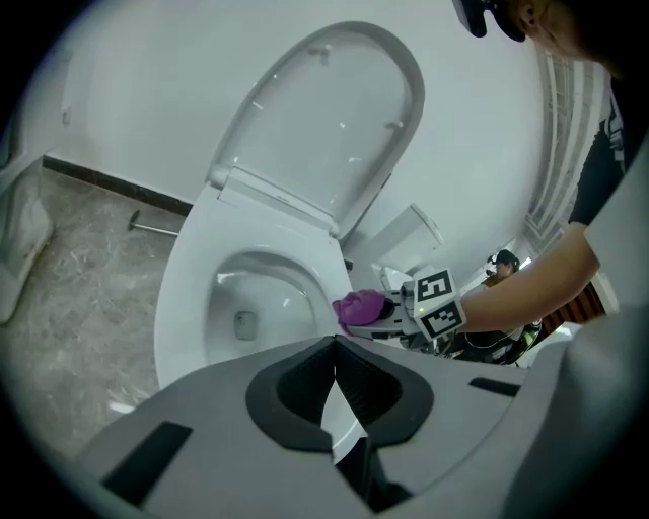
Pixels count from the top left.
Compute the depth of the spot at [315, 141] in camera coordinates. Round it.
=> It's about 32 centimetres away.
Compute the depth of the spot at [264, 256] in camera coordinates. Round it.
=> It's about 33 centimetres away.
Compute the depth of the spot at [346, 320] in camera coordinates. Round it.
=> It's about 26 centimetres away.
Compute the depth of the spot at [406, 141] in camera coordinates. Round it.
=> It's about 34 centimetres away.
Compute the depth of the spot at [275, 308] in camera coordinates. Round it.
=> It's about 45 centimetres away.
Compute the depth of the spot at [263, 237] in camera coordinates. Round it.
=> It's about 30 centimetres away.
